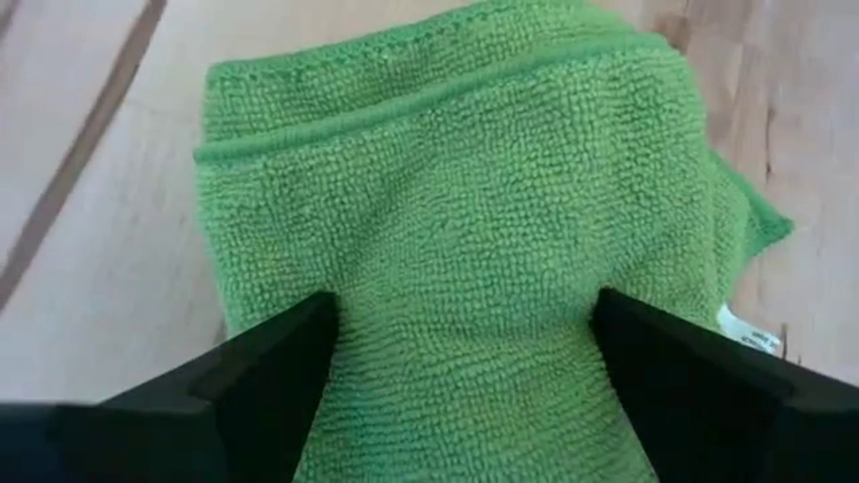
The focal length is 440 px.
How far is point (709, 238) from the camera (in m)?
0.107
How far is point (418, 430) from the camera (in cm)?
9.6
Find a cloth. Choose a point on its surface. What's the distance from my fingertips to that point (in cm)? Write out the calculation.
Where the fingertips would meet: pixel (472, 316), depth ≈ 10.9 cm
Cloth: pixel (457, 242), depth ≈ 9.6 cm
Forward = object depth - fingertip depth = 9.6 - 10.9 = -1.3 cm
Right of the fingertips ≈ -0.5 cm
Down from the fingertips ≈ -1.8 cm
Total distance = √(forward² + right² + down²) = √((-1.3)² + (-0.5)² + (-1.8)²) = 2.3 cm
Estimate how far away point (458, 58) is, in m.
0.103
